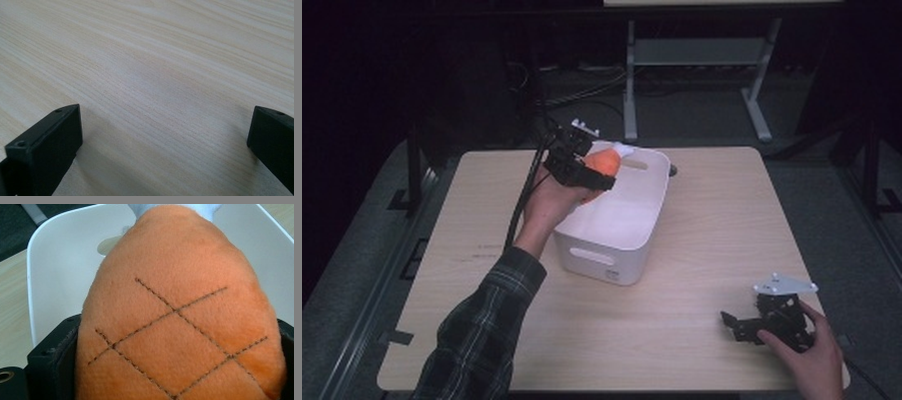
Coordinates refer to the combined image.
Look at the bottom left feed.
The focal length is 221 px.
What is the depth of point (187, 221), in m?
0.076
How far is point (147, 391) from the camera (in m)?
0.061
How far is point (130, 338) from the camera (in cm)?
6.4
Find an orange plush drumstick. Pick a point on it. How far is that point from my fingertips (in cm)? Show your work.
Where the fingertips would meet: at (169, 327), depth: about 11.4 cm
Orange plush drumstick: at (179, 338), depth: about 6.2 cm
Ahead = object depth - fingertip depth = 6.2 - 11.4 = -5.2 cm
Right of the fingertips: about -0.1 cm
Down from the fingertips: about 0.0 cm
Total distance = sqrt(ahead^2 + right^2 + down^2) = sqrt((-5.2)^2 + (-0.1)^2 + 0.0^2) = 5.2 cm
